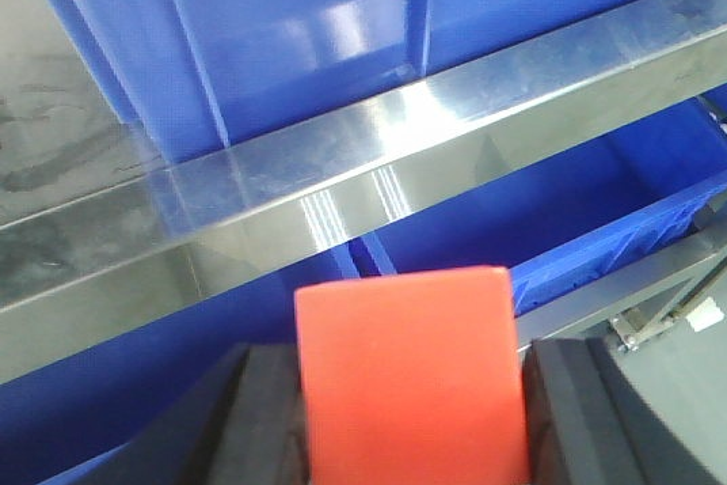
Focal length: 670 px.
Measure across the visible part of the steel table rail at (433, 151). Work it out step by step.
Actual size ≈ 6.5 cm
Edges: (406, 84), (452, 196)
Apparent size = √((452 - 406)² + (196 - 84)²) = 121 px
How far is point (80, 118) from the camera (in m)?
0.318
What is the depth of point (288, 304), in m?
0.773
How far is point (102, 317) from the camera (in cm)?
29.8
